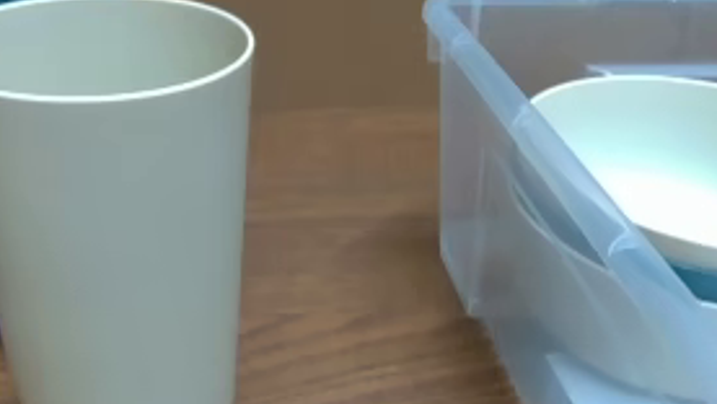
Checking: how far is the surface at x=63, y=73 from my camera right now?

27.8 centimeters

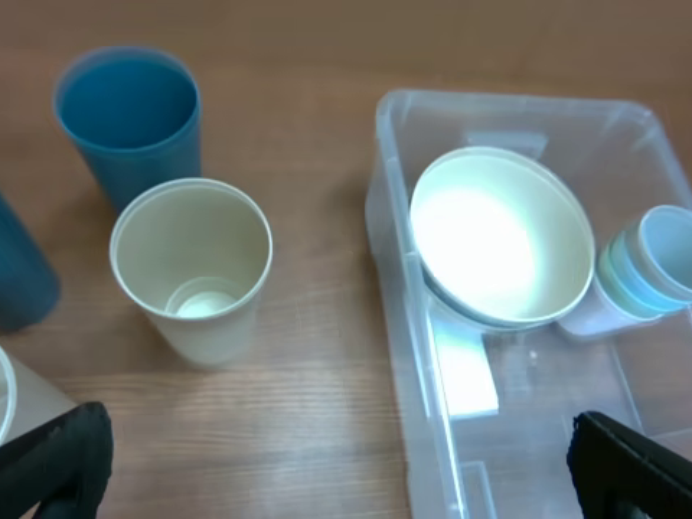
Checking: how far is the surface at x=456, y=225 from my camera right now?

46.4 centimeters

